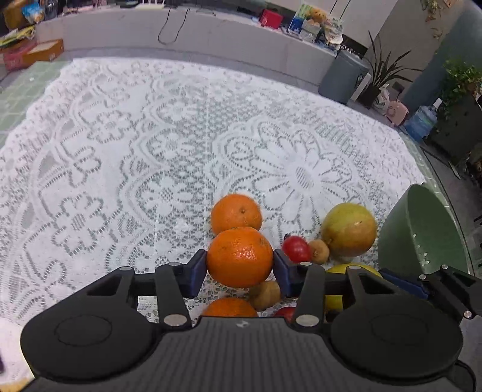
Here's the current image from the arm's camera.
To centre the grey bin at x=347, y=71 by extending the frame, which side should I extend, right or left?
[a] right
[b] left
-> a
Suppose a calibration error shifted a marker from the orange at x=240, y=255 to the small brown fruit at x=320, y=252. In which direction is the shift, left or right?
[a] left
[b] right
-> b
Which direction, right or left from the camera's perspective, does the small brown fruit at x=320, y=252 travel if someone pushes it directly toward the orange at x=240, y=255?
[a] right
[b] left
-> b
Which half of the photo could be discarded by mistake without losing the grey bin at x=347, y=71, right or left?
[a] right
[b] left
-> b
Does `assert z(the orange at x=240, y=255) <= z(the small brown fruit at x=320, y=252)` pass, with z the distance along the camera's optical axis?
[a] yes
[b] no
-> a
